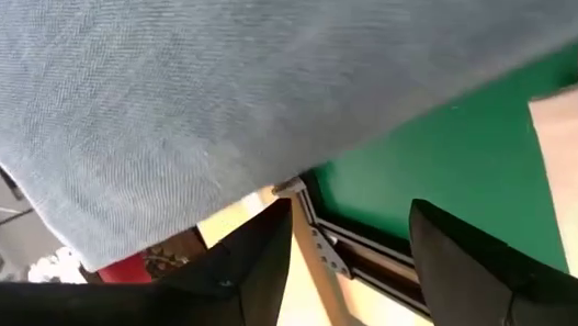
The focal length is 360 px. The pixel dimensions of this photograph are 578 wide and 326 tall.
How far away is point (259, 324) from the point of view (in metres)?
0.073

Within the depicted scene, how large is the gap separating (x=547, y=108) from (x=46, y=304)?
184 mm

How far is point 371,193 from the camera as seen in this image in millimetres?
316

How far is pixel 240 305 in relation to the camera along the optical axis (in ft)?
0.201

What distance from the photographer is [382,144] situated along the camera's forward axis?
277 millimetres

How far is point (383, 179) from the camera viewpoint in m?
0.294

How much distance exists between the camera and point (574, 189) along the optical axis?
6.03 inches

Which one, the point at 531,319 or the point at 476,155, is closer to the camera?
the point at 531,319

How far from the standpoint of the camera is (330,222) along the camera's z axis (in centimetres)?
37.8

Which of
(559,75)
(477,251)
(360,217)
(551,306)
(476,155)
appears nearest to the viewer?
(551,306)

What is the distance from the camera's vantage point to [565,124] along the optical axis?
14.6 cm

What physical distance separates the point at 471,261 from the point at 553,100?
12.2cm

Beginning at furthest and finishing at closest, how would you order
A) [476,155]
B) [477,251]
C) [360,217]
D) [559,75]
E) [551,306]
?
[360,217]
[476,155]
[559,75]
[477,251]
[551,306]

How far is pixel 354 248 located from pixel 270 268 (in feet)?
0.974

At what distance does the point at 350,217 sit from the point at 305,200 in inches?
2.28

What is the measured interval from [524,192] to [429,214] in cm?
14.3

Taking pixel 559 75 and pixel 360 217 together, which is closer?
pixel 559 75

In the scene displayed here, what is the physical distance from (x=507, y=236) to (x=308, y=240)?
0.783 ft

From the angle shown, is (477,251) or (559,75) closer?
(477,251)

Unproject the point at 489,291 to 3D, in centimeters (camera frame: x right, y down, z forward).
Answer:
(3.7, 2.4, 6.3)

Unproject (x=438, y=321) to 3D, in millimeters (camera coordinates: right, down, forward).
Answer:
(37, 40, 87)

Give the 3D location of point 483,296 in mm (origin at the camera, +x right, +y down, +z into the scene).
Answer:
(37, 26, 66)

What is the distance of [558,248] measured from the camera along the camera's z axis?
7.57 inches
